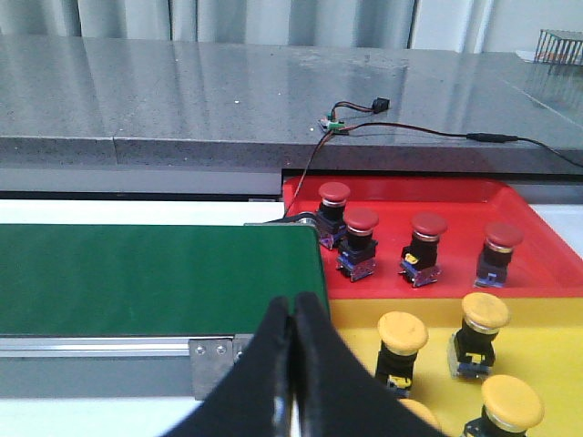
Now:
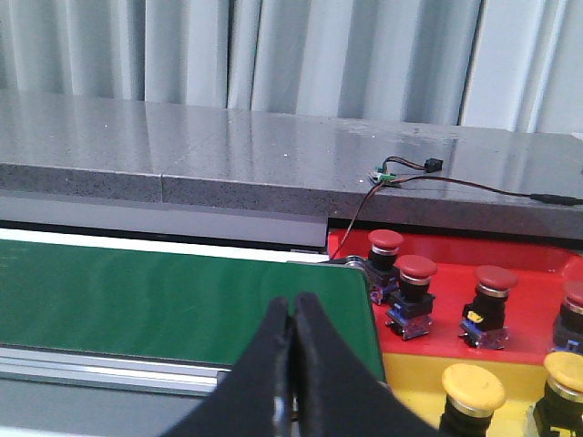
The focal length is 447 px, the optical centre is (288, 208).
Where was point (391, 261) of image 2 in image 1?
[340, 211]
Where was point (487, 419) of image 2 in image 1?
[414, 355]
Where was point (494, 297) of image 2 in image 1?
[427, 241]
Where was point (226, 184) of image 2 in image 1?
[179, 143]
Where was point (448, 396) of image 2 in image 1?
[382, 341]
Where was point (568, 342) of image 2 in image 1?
[488, 275]
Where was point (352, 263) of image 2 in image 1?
[304, 220]
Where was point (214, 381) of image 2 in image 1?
[187, 347]
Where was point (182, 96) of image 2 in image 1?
[122, 27]
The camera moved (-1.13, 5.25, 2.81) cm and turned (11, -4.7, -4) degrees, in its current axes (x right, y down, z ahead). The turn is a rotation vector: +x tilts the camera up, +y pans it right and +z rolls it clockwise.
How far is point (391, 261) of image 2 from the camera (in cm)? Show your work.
Match in image 1: (340, 211)
Lens distortion: small
Without the rotation = (340, 211) rotated by (-11, 4.7, 4) degrees = (376, 304)
Disparity in y = 304 - 261 = 43 px
Pixels from centre = 304 - 208 = 96 px
Depth = (focal length * move down - pixels from centre * move ahead) / disparity = (447 * 5.25 - 96 * 2.81) / 43 = (2346.75 - 269.76) / 43 = 2076.99 / 43 = 48.3 cm
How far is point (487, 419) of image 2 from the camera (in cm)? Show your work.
Match in image 1: (414, 355)
Lens distortion: small
Without the rotation = (414, 355) rotated by (-11, 4.7, 4) degrees = (453, 475)
Disparity in y = 475 - 419 = 56 px
Pixels from centre = 475 - 208 = 267 px
Depth = (focal length * move down - pixels from centre * move ahead) / disparity = (447 * 5.25 - 267 * 2.81) / 56 = (2346.75 - 750.27) / 56 = 1596.48 / 56 = 28.5 cm
